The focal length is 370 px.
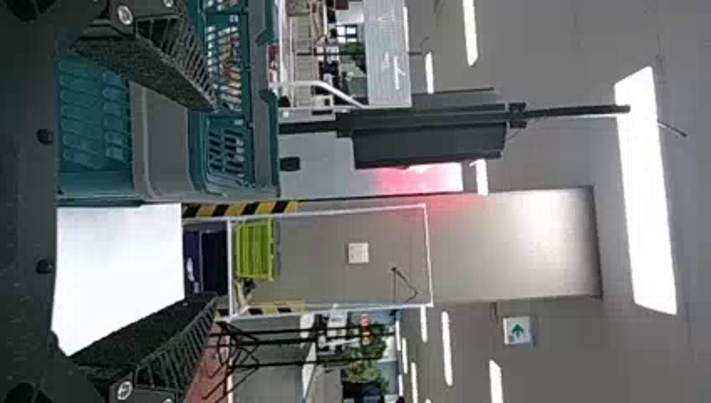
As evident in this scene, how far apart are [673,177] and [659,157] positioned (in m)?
0.113

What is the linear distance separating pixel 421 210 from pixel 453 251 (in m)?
0.328

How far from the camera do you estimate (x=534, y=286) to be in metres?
2.309

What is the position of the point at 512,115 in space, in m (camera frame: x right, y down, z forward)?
(0.668, -0.375, 1.602)

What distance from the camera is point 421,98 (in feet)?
5.568

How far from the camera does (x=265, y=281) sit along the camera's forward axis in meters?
2.325

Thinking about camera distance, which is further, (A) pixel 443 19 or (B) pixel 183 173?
(A) pixel 443 19

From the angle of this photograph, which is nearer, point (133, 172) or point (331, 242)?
point (133, 172)

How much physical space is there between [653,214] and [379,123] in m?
1.470

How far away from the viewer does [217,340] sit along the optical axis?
9.285 feet

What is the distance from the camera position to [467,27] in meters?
4.518

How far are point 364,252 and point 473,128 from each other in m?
1.061

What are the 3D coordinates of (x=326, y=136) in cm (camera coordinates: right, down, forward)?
(-22.8, -41.4, 239.7)

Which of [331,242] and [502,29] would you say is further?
[502,29]

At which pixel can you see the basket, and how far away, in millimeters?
(163, 138), 300 millimeters

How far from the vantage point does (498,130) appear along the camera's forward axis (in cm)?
166.6

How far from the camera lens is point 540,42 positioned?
9.505 feet

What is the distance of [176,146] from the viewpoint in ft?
0.986
